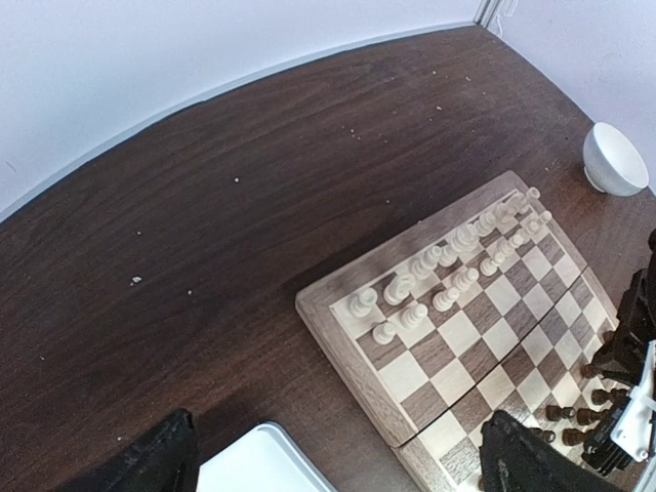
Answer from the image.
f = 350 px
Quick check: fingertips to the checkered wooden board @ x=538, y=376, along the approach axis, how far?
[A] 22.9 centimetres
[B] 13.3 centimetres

B

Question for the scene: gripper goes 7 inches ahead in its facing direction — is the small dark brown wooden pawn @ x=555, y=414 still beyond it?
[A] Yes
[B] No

B

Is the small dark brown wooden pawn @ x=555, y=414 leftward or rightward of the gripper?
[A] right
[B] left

A

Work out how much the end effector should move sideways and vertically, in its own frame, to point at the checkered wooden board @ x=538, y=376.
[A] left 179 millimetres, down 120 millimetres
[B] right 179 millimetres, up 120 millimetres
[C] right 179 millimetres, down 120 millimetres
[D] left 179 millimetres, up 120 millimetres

C

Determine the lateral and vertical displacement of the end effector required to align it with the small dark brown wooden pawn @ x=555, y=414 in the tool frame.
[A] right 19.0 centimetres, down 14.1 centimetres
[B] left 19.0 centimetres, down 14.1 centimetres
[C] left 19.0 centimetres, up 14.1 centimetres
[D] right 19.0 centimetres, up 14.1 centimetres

A

